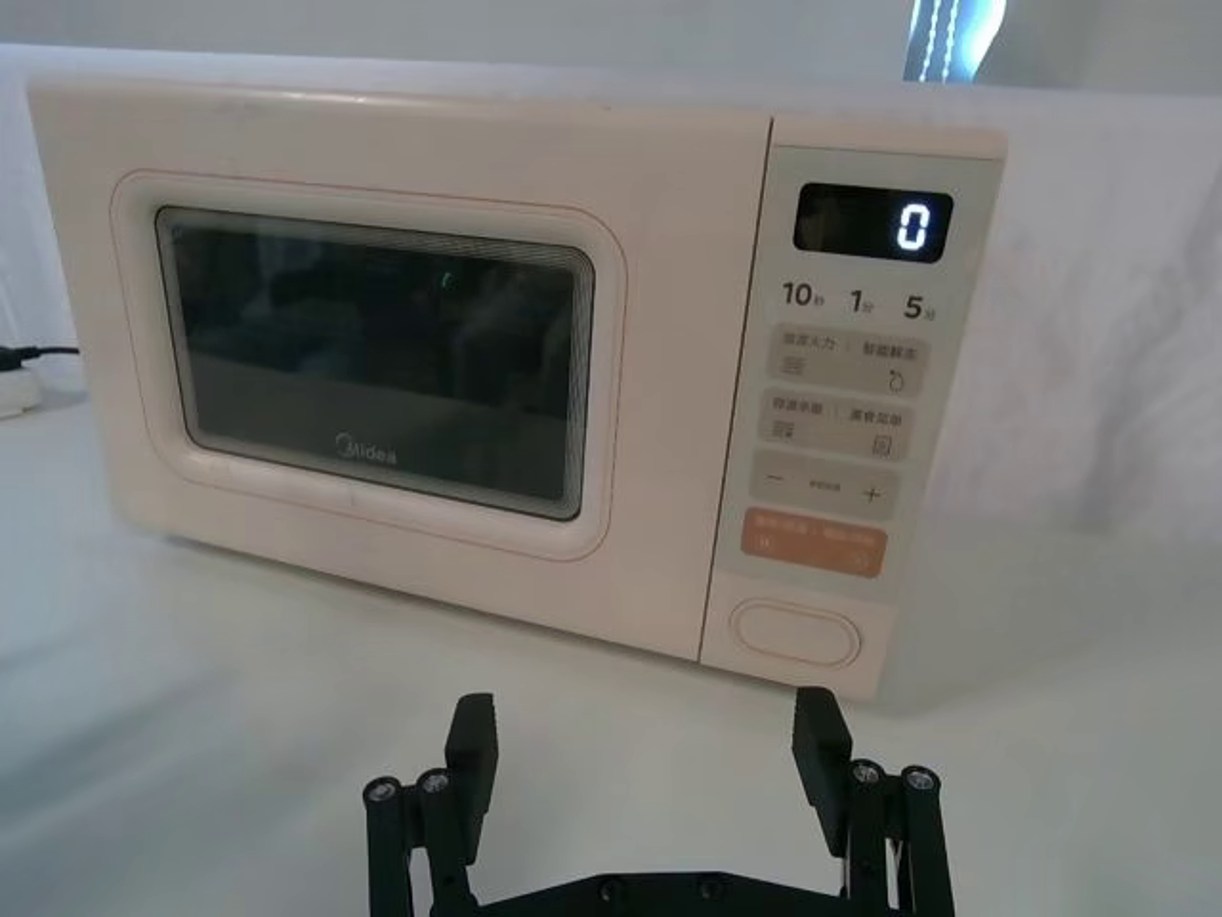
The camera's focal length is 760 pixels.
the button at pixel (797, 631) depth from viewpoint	33.1cm.
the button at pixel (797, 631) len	5.5cm.
